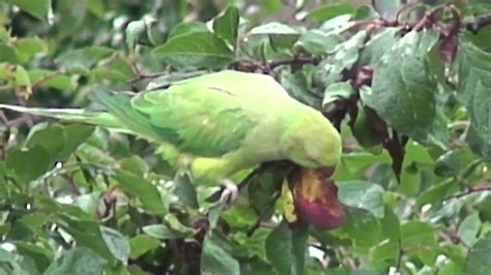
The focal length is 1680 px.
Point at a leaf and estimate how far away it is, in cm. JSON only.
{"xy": [405, 86], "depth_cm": 133.5}
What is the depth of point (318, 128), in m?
1.36
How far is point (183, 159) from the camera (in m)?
1.53
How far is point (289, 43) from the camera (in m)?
1.51
